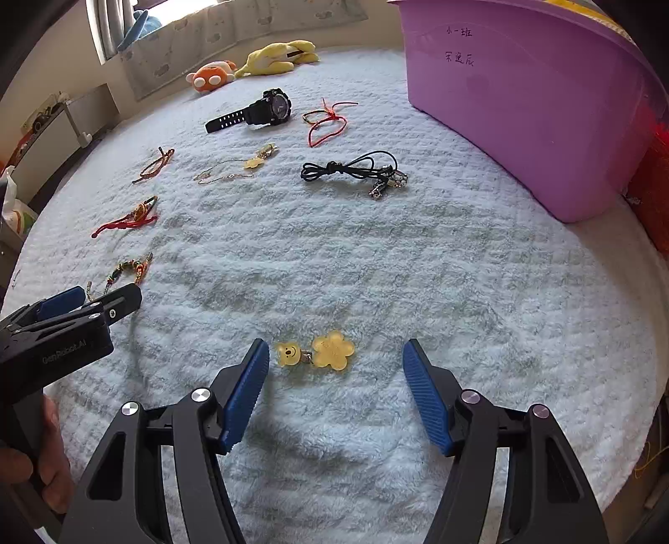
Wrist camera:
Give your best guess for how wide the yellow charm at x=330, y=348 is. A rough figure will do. approximately 2 cm
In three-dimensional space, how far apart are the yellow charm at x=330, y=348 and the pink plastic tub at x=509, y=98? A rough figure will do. approximately 25 cm
